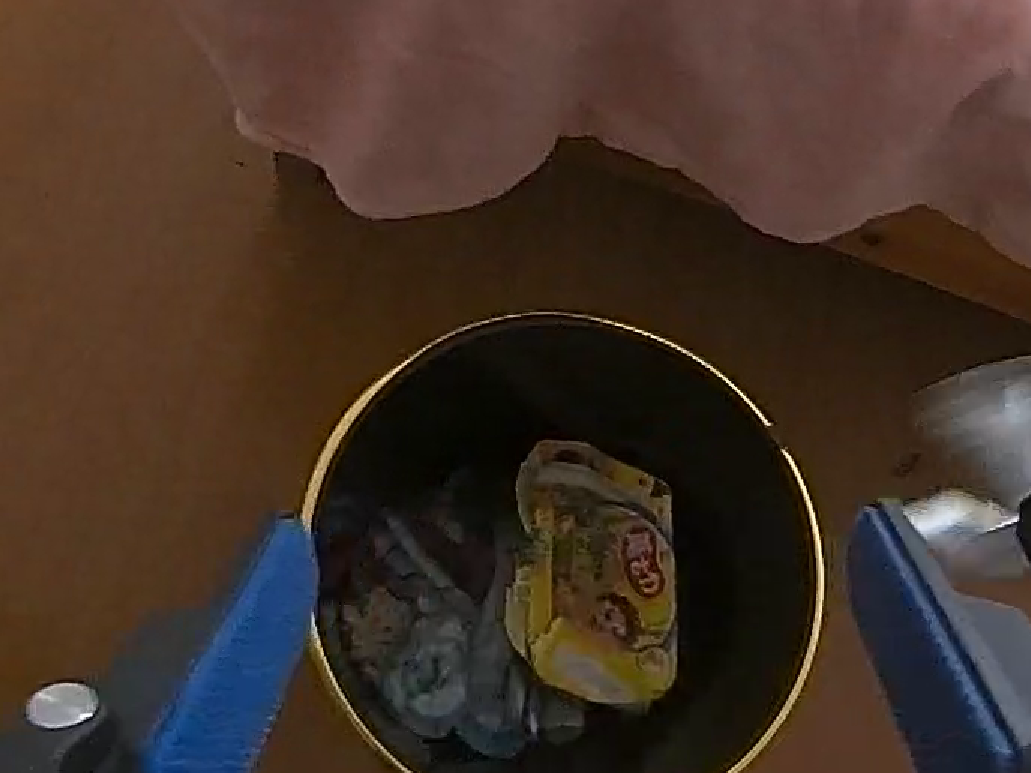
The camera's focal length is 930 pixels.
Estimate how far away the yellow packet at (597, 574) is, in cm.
54.3
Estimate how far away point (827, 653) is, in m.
0.66
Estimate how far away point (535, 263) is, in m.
0.73
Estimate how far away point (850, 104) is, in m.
0.39
